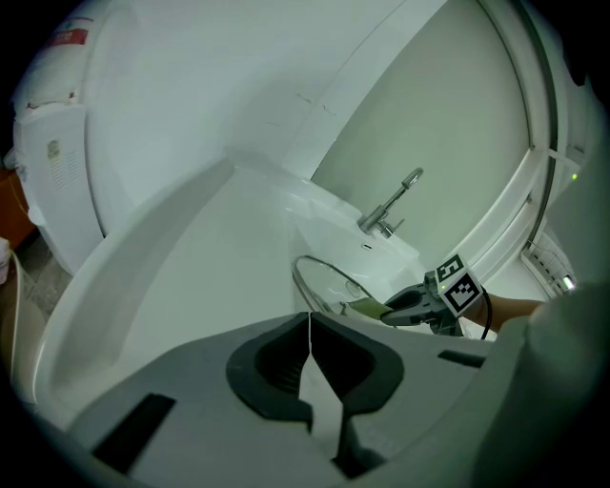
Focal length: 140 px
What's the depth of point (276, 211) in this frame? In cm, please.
About 30.6 centimeters
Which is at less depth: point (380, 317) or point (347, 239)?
Point (380, 317)
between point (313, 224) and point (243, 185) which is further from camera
Point (313, 224)
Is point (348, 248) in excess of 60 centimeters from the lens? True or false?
False
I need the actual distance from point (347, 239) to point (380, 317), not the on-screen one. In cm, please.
About 24.7 centimeters
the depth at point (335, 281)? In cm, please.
About 43.6 centimeters
